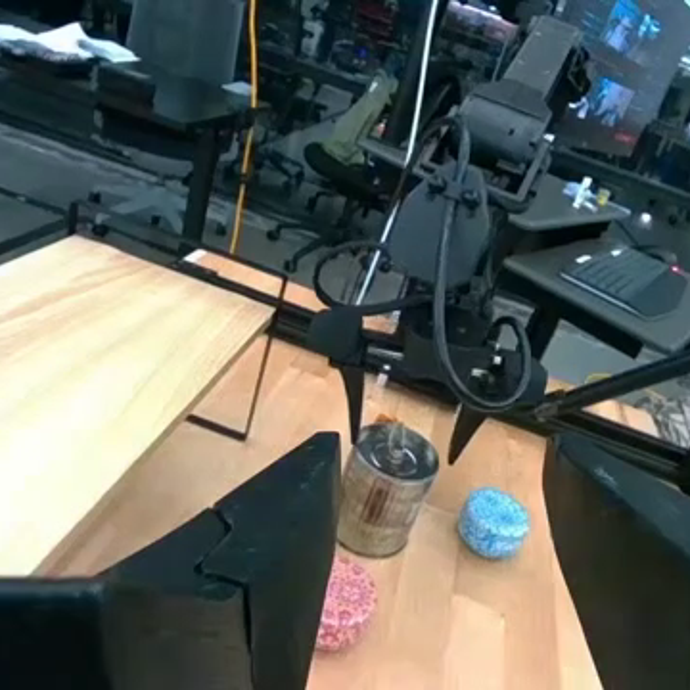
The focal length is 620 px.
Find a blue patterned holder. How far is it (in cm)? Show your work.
Pixel: (495, 526)
Opposite edges: (478, 554), (508, 494)
Size in pixels = √((508 - 478)² + (554 - 494)²) = 67 px
Real size ≈ 6.3 cm
Distance = focal length × real size / size in pixels = 620 × 6.3 / 67 = 58.3 cm
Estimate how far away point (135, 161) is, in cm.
355.8
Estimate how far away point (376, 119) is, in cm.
312.5
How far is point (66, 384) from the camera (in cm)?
38.2
